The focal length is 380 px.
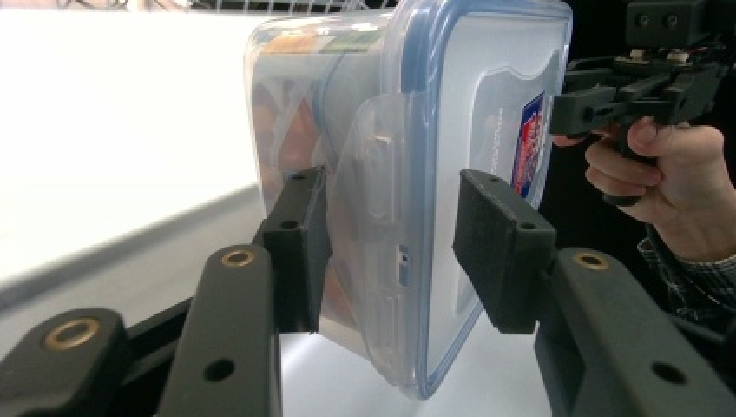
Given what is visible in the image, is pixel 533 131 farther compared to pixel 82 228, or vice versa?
pixel 82 228

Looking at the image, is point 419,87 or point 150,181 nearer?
point 419,87

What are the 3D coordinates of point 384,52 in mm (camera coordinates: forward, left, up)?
(102, -4, 42)

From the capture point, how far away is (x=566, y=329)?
7.1 centimetres

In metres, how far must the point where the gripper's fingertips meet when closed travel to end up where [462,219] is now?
0.02

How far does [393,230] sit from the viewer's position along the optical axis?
0.12m

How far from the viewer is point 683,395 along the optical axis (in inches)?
1.84

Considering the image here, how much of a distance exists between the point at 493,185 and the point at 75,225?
0.36m

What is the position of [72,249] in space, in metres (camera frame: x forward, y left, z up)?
(0.308, 0.244, -0.033)

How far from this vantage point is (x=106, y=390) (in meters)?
0.06

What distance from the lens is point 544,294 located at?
8.1cm

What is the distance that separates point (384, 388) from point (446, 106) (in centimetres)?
31.8

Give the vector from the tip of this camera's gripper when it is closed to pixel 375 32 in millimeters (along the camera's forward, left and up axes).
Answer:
(1, 8, 55)

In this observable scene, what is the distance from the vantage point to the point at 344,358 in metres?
0.36

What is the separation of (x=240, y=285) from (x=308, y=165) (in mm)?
87

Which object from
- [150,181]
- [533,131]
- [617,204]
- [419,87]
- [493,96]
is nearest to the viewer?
[419,87]

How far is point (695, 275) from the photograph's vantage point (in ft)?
1.02

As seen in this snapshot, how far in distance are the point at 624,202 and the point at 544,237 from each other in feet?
0.84

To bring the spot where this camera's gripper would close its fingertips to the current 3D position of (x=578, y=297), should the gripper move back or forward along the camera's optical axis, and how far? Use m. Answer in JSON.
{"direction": "back", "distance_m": 0.045}

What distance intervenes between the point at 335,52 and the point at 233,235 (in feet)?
0.99

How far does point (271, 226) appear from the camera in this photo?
8.4cm

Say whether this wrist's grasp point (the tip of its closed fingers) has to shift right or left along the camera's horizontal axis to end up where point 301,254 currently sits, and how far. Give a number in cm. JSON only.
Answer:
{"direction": "left", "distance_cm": 2.5}

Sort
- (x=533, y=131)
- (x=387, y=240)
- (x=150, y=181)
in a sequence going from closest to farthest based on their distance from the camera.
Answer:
(x=387, y=240) < (x=533, y=131) < (x=150, y=181)

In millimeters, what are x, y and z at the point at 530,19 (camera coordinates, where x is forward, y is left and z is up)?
(181, -78, 91)

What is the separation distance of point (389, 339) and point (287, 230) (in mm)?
88

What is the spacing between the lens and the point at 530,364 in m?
0.47

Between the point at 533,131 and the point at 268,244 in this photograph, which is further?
the point at 533,131
